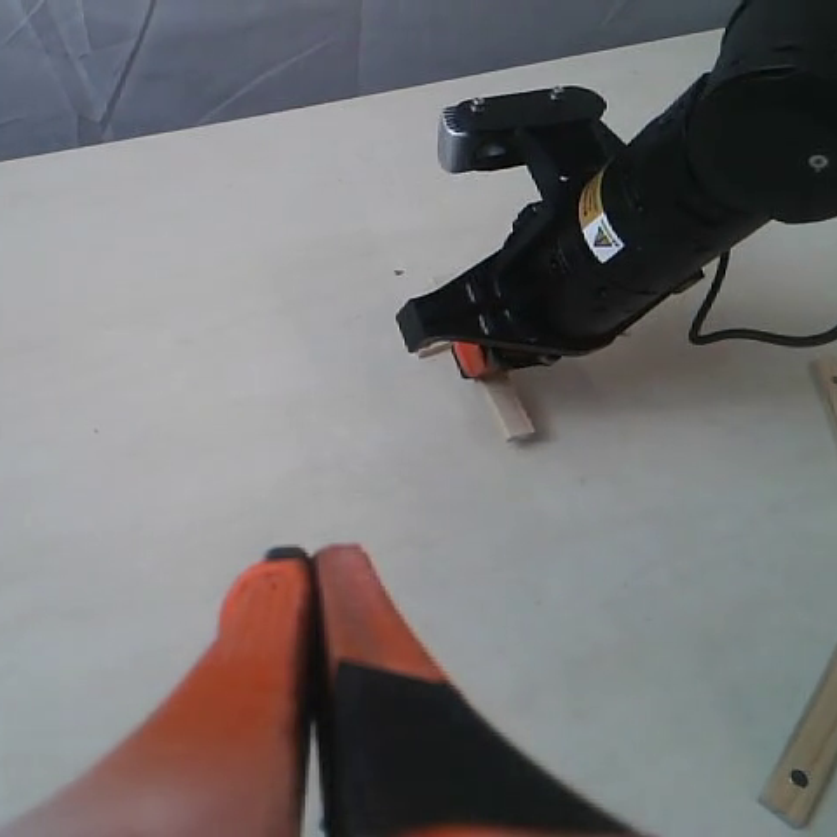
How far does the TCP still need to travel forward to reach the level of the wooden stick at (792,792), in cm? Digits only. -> 18.9
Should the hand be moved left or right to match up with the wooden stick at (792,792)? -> right
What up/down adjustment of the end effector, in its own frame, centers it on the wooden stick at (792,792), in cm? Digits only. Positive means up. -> -22.9
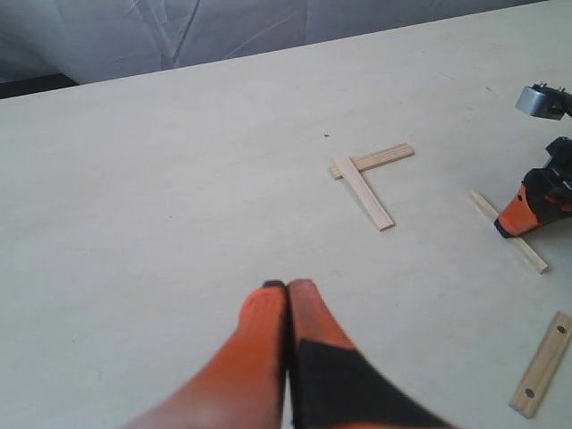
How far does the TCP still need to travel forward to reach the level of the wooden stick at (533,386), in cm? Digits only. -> 20.3
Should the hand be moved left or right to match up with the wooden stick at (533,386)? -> right
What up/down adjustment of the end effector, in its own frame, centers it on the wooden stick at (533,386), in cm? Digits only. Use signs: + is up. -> -22.1
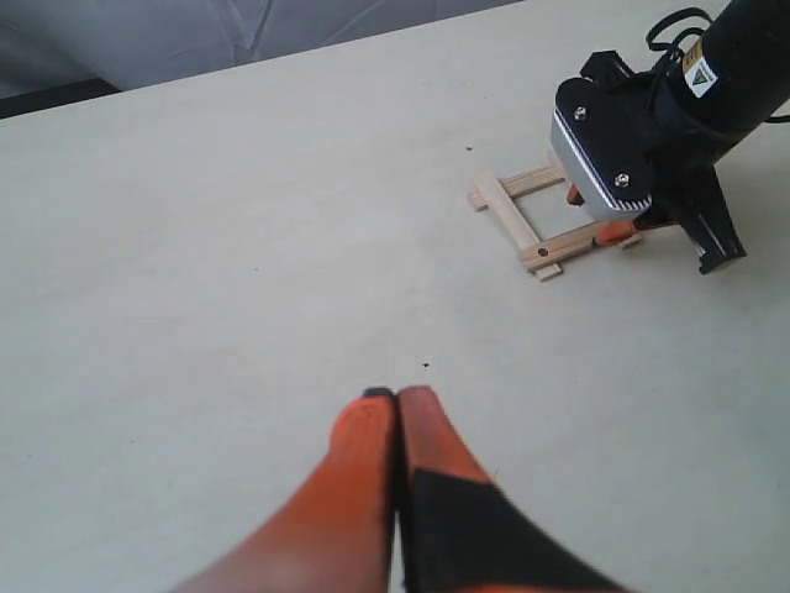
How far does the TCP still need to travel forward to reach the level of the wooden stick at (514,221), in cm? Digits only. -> 38.5
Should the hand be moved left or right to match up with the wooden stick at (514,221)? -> right
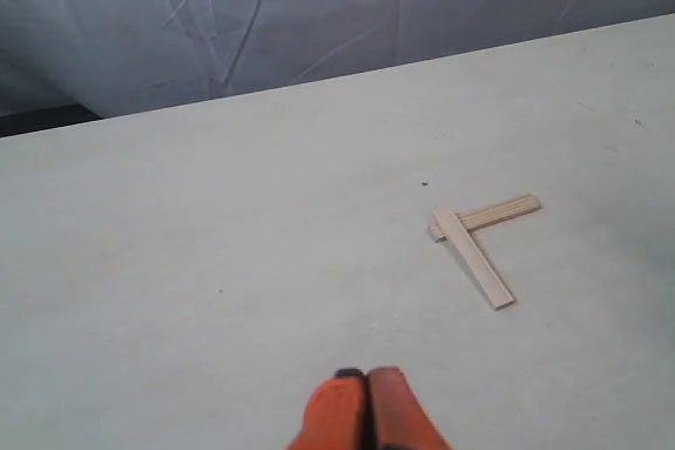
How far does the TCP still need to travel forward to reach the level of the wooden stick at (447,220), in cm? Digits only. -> 41.4
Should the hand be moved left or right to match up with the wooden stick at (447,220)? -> right
